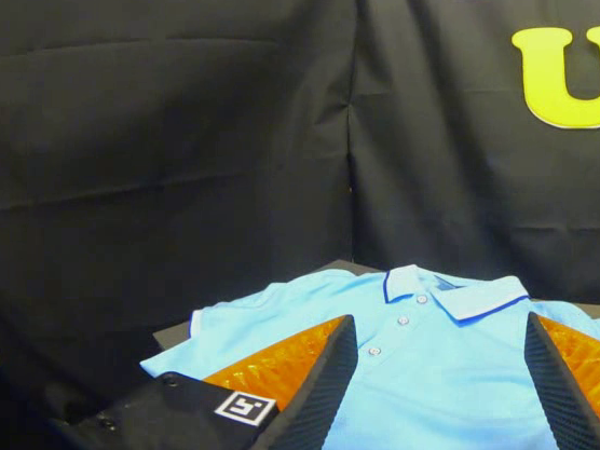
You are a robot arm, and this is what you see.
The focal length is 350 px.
With the light blue polo shirt seen at (431, 416) set to zero depth, the spot at pixel (342, 82) sits at seventy-one centimetres.
